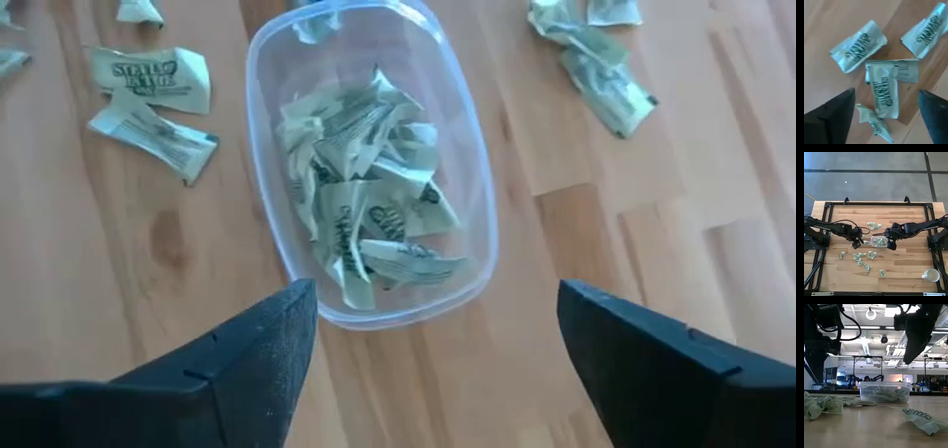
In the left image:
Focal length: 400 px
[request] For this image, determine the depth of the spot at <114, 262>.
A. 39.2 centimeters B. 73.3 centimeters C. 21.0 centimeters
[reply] C
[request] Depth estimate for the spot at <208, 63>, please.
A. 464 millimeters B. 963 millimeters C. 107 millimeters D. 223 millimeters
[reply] D
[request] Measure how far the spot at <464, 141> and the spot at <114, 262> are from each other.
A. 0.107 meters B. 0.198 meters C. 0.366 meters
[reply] B
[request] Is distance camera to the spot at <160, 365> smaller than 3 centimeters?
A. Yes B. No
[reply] B
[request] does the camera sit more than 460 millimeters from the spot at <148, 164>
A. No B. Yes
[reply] A
